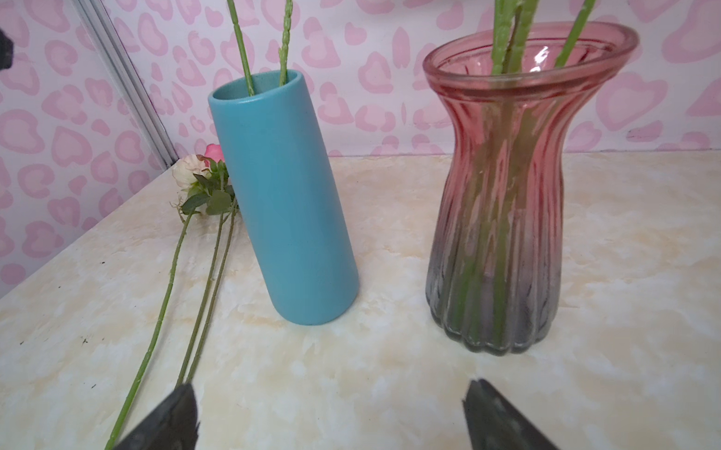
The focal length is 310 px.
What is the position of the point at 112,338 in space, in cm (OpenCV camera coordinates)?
(-29.0, 12.5, 33.9)

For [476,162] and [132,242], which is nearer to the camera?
[476,162]

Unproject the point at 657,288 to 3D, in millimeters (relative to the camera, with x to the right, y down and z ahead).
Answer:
(264, 52, 308)

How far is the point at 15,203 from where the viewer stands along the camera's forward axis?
49.0cm

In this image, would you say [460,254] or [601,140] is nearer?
[460,254]

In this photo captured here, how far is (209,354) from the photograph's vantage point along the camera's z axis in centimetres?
30.9

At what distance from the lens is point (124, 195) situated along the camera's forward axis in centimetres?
67.1

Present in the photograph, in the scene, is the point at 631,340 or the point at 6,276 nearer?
the point at 631,340

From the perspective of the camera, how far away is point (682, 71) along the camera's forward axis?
0.436 m

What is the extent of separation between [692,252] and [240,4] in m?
0.675

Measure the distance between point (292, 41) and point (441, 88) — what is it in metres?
0.456

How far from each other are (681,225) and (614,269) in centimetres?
10.0

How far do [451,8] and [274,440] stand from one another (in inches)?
20.95

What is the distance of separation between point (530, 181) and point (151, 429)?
0.674 ft

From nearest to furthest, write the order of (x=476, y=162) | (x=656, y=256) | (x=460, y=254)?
1. (x=476, y=162)
2. (x=460, y=254)
3. (x=656, y=256)

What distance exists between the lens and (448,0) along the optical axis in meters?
0.449

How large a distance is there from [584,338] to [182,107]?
786 mm

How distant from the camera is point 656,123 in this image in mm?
476

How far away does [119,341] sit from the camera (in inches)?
13.17

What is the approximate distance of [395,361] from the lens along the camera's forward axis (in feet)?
0.929

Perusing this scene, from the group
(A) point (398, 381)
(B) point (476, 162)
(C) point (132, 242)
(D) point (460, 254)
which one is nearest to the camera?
(B) point (476, 162)

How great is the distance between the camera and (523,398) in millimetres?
252

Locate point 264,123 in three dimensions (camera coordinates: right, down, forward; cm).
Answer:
(-6.5, -6.4, 20.2)
